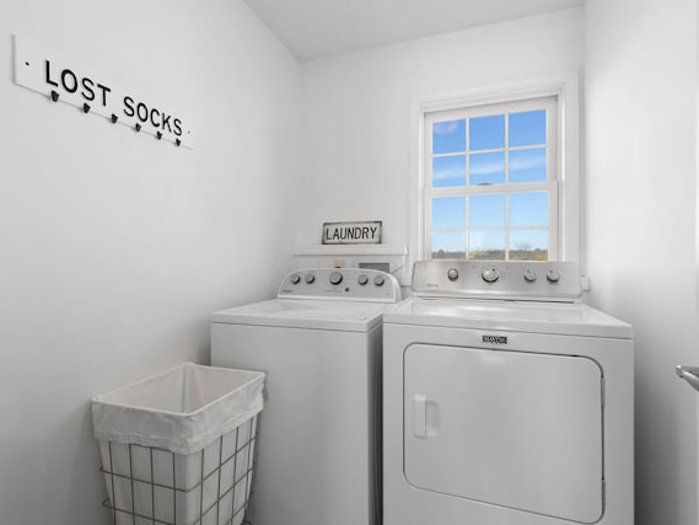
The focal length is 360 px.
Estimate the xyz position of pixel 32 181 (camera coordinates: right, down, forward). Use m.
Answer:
(-0.89, -0.23, 1.02)

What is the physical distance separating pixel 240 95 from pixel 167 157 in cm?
65

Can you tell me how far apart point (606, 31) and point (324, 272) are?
174 cm

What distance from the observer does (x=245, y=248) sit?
1.94m

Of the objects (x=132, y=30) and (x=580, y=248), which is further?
(x=580, y=248)

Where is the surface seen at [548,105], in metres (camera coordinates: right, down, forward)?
(1.16, -0.91, 2.09)

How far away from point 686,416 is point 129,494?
1718mm

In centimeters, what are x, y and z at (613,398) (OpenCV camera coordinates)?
(80, 41, 109)

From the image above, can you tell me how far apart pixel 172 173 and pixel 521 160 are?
1905 mm

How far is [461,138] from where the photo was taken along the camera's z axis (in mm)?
2286

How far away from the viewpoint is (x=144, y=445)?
110cm

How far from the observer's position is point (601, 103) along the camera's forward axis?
1.68 m

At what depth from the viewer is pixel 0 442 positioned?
3.11 feet

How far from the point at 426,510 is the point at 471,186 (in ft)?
5.71

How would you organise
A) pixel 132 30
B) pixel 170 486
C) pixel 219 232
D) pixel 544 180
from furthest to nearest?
pixel 544 180, pixel 219 232, pixel 132 30, pixel 170 486

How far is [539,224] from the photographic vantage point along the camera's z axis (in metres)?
2.11

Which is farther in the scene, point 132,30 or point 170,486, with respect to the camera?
point 132,30

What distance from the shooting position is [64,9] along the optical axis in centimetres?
109

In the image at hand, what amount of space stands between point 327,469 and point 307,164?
1.86m

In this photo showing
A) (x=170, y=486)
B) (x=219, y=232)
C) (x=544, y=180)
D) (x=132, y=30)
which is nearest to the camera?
(x=170, y=486)

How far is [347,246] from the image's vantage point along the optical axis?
2291 millimetres

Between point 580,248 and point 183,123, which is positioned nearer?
point 183,123

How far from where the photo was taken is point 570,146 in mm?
1975
